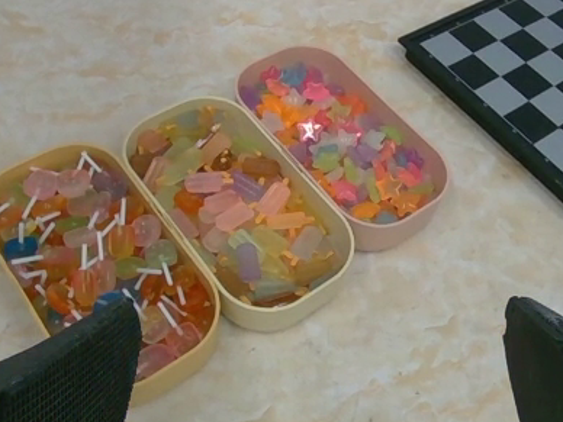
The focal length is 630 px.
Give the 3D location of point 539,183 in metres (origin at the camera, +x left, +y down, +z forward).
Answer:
(-0.220, -0.024, 0.523)

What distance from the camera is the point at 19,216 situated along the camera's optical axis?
1.391ft

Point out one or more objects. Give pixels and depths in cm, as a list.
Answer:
- cream tray [241, 209]: 45.6 cm
- candies [344, 145]: 49.6 cm

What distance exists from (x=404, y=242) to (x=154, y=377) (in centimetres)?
21.5

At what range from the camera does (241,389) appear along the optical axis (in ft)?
1.344

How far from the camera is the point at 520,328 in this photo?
133mm

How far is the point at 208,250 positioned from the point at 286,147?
0.362ft

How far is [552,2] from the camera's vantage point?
2.078 feet

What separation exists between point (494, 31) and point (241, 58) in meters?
0.245

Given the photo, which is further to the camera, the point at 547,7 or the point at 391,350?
the point at 547,7

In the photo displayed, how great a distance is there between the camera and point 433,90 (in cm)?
57.7

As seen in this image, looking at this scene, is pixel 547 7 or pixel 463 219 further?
pixel 547 7

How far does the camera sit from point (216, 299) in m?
0.397

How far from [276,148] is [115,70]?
0.614 ft

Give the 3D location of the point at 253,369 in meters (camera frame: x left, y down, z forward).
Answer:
(0.018, 0.106, 0.418)

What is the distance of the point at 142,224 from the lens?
1.410 ft

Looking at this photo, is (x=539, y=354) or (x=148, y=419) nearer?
(x=539, y=354)

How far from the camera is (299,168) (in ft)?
1.497
